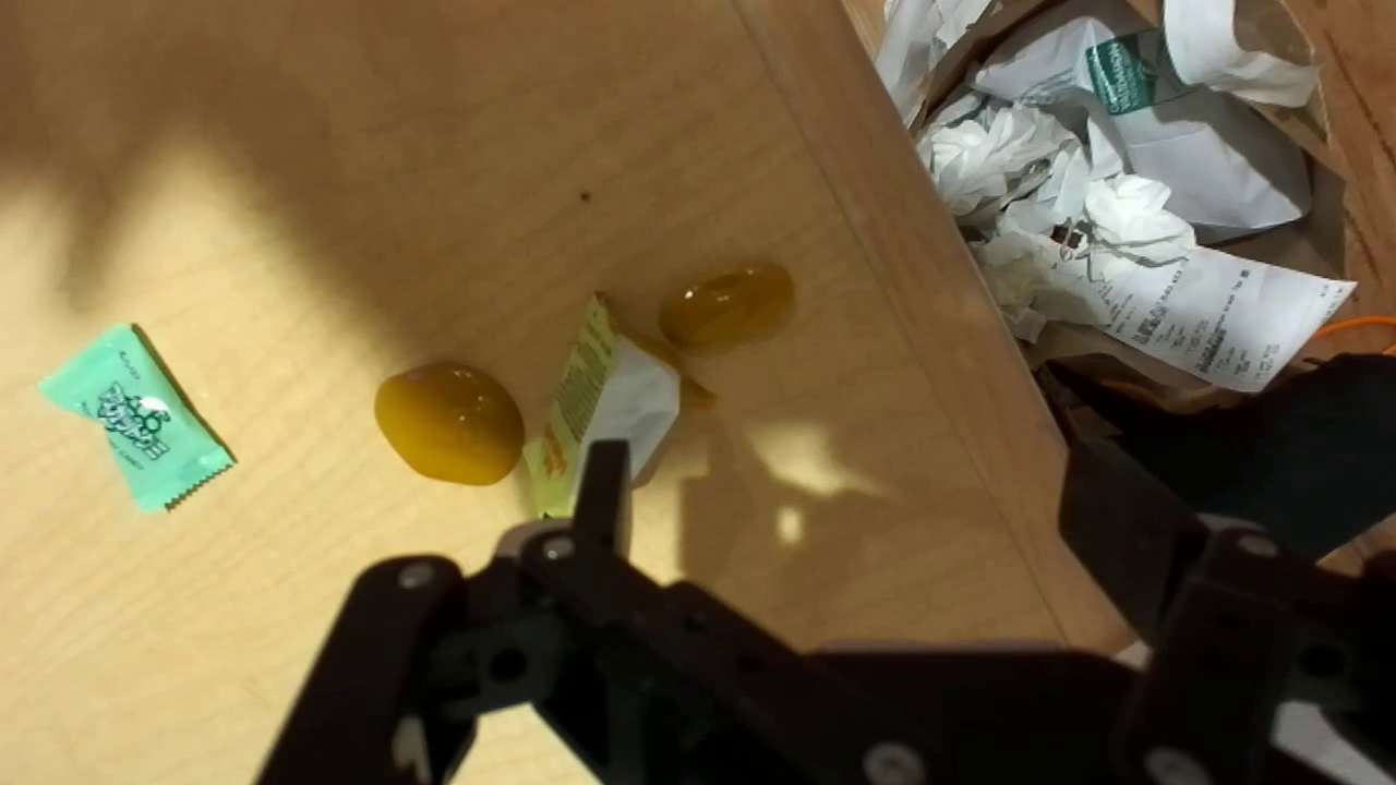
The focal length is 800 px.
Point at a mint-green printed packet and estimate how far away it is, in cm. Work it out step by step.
Location: (113, 388)
Endpoints: (82, 353), (189, 490)
Size in the image = sqrt((189 - 82)**2 + (490 - 353)**2) = 174 px
True size ~ 5.6 cm
Depth = focal length * true size / size in the image = 800 * 5.6 / 174 = 25.7 cm
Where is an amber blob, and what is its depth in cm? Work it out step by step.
Location: (448, 415)
Endpoints: (375, 406), (522, 436)
Size in the image = sqrt((522 - 375)**2 + (436 - 406)**2) = 150 px
True size ~ 4.9 cm
Depth = focal length * true size / size in the image = 800 * 4.9 / 150 = 26.1 cm
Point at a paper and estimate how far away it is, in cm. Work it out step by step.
Location: (1218, 312)
Endpoints: (1204, 379), (1233, 256)
Size in the image = sqrt((1233 - 1204)**2 + (379 - 256)**2) = 126 px
True size ~ 8.2 cm
Depth = focal length * true size / size in the image = 800 * 8.2 / 126 = 52.1 cm
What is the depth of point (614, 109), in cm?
22.1
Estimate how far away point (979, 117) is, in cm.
54.6
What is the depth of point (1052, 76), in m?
0.497
